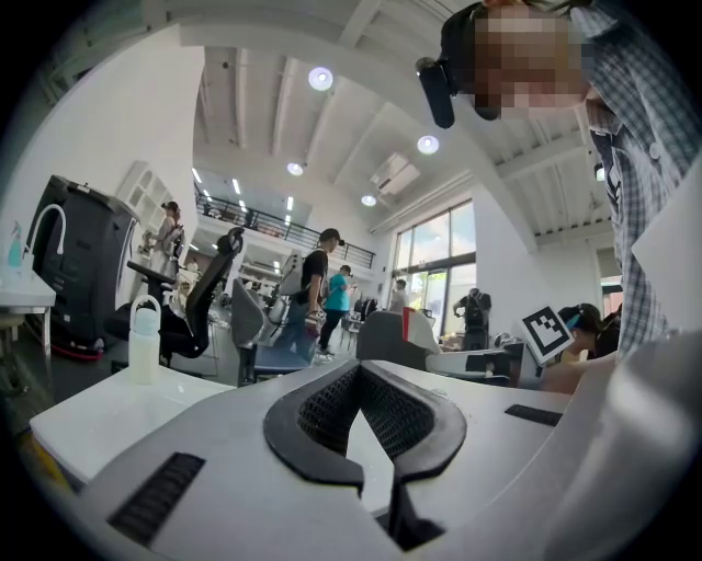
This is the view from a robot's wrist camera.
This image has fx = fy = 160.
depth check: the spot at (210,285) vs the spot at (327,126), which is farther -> spot at (327,126)
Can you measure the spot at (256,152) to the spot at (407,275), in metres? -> 7.33
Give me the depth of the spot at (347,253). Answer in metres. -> 6.47
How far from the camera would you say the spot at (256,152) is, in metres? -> 4.79
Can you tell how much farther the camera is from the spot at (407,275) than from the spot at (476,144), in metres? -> 4.65
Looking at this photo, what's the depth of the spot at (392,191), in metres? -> 5.21
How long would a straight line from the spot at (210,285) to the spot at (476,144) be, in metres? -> 2.40
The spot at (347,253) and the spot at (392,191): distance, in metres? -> 2.84
